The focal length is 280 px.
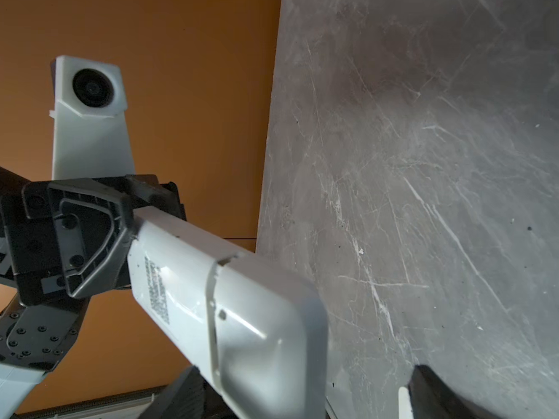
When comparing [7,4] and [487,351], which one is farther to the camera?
[7,4]

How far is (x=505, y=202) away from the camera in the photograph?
165mm

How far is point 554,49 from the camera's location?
14.5cm

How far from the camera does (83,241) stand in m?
0.178

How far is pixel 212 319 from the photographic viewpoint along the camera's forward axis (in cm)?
9.6

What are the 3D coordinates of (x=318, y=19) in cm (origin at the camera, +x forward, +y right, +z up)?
(42.2, 5.9, 26.1)

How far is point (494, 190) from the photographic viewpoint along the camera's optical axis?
6.75 inches

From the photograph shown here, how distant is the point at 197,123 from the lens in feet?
2.014

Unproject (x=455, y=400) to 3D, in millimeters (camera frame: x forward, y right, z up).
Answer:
(69, 46, -47)

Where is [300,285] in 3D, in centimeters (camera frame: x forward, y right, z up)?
(8.0, 0.6, -2.0)

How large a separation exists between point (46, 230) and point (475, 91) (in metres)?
0.288

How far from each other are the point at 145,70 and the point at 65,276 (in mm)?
494

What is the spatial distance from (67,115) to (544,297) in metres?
0.302

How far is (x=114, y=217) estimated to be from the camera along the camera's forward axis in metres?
0.145

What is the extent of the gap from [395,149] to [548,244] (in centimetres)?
14.1

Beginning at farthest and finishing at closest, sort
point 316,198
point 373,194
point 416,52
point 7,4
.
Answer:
point 7,4, point 316,198, point 373,194, point 416,52

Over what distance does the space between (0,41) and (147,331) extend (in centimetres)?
56.7

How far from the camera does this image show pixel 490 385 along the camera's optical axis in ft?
0.549

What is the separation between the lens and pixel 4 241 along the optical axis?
9.14 inches

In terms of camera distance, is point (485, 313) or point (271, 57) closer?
point (485, 313)

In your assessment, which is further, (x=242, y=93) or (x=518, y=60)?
(x=242, y=93)

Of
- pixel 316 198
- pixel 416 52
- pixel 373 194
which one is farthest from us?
pixel 316 198

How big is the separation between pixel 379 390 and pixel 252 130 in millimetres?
531
